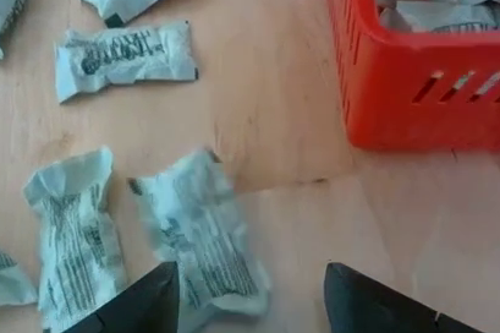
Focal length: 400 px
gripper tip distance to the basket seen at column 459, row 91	7cm
